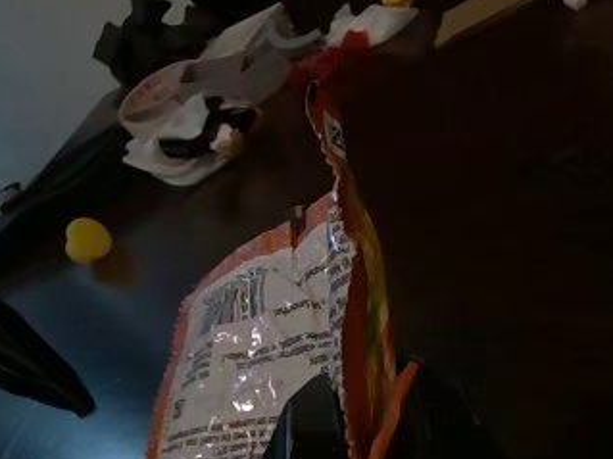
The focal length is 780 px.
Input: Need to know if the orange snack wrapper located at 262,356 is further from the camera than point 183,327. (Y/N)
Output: N.
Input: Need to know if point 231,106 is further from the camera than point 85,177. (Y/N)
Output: N.
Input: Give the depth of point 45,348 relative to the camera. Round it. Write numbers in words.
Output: Nine inches.
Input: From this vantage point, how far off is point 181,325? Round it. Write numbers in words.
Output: Seven inches.
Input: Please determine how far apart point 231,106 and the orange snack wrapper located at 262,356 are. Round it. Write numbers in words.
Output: Fifteen inches.
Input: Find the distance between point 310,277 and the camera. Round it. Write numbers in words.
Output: Six inches.
